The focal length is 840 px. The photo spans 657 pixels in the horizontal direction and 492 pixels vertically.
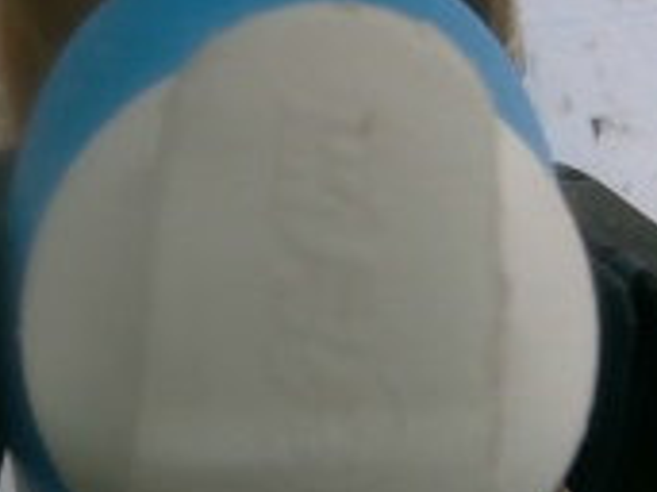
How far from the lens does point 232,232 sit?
6.4 cm

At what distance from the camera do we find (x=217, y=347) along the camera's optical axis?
63 millimetres

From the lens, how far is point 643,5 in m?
0.32

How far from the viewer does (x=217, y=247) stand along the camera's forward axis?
64 millimetres

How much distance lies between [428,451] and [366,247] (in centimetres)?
1.5

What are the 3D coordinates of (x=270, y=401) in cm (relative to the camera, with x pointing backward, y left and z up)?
(-6.3, 0.5, -1.1)

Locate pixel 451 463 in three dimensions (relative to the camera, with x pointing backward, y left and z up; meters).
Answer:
(-0.065, -0.009, -0.016)

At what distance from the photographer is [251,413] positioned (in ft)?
0.20

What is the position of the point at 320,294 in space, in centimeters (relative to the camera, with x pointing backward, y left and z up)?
(-6.4, 0.1, -0.4)

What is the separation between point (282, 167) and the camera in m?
0.06

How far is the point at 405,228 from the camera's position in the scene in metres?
0.07

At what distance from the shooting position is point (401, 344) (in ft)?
0.21

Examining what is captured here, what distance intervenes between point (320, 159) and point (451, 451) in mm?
23

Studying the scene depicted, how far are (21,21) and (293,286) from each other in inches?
4.92

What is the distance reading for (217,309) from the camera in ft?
0.21
